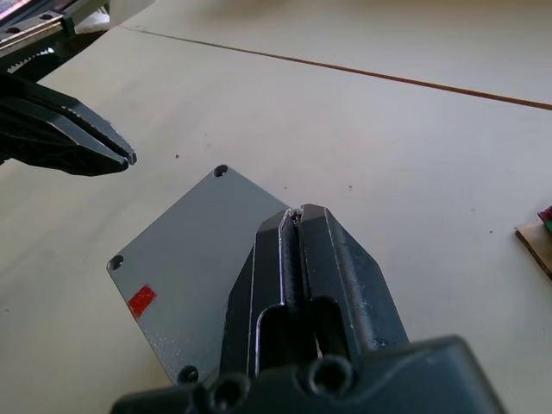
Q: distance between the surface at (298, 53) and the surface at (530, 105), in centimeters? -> 18.3 centimeters
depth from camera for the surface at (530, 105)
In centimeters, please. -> 20.4 centimeters
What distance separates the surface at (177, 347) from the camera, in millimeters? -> 102 millimeters
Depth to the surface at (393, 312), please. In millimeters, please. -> 61 millimeters
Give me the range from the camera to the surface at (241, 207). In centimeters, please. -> 13.1 centimeters
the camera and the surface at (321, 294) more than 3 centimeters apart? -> yes
